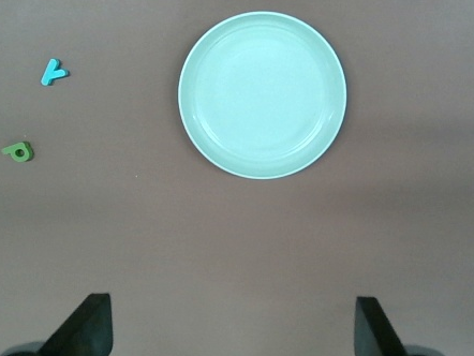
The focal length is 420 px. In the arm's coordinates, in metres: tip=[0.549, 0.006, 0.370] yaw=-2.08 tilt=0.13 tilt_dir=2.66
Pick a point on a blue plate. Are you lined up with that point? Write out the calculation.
Blue plate: at (263, 93)
Going straight down, the gripper lands at: (251, 130)
Error right in the image ≈ 0.015 m
Error up in the image ≈ 0.045 m
Image right, in the arm's axes = (cos(yaw), sin(yaw)) = (cos(-2.08), sin(-2.08)) = (-0.487, -0.873)
Image up, in the arm's axes = (-sin(yaw), cos(yaw)) = (0.873, -0.487)
Move = error right × image right + error up × image up = 0.015 × (-0.487, -0.873) + 0.045 × (0.873, -0.487) = (0.032, -0.035) m
Goal = tip + move = (0.549, 0.006) + (0.032, -0.035) = (0.581, -0.029) m
Distance to move = √(0.032² + (-0.035)²) = 0.047 m
Lined up (within 0.02 m)? 0.047 ≥ 0.02, so no
